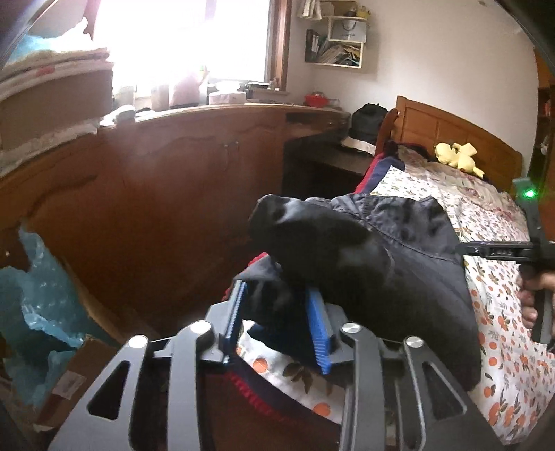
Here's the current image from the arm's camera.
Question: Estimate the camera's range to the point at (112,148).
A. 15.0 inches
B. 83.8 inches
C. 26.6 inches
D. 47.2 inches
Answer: A.

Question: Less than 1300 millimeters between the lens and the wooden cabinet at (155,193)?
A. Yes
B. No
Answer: A.

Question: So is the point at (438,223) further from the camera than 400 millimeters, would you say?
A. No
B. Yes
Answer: A.

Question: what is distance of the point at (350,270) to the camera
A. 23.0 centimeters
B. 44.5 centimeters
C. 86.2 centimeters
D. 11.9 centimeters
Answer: D.

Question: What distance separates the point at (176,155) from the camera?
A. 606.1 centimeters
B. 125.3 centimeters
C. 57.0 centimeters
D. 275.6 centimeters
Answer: C.

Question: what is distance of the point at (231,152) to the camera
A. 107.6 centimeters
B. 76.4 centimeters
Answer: B.

